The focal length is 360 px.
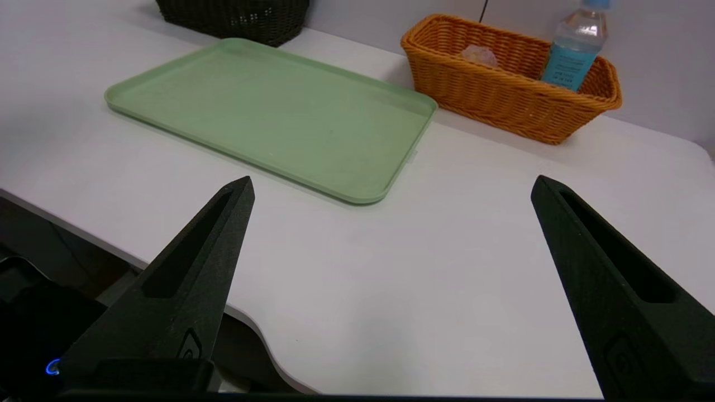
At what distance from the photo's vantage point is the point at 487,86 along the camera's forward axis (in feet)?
1.57

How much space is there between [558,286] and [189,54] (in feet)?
1.89

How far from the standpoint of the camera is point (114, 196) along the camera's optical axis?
343 mm

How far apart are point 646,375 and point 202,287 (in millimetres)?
90

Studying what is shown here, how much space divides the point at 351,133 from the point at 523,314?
0.28 meters

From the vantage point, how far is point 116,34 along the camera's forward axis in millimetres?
596

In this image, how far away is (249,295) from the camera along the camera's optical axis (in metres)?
0.29

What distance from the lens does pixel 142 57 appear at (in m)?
0.55

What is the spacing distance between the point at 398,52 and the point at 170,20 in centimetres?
42.1

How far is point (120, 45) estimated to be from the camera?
571 millimetres

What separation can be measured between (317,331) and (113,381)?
0.745 feet

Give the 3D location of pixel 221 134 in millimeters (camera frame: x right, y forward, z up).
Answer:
(-165, 430, 82)

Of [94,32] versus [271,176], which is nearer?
[271,176]

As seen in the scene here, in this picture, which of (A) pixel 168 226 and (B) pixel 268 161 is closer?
(A) pixel 168 226

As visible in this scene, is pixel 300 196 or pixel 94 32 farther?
pixel 94 32

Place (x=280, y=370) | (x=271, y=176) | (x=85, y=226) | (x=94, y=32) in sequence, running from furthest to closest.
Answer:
(x=94, y=32), (x=271, y=176), (x=85, y=226), (x=280, y=370)

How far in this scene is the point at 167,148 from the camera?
40.3cm

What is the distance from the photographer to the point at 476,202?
1.311ft

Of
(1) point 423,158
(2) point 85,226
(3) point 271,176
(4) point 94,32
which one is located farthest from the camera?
(4) point 94,32

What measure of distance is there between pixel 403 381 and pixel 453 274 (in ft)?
0.36

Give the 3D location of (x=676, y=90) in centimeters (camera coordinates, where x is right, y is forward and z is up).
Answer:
(48.1, 54.6, 17.3)

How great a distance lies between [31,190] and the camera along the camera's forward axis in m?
0.34

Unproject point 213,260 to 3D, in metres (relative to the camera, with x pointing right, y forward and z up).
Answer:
(-0.035, 0.086, -0.014)
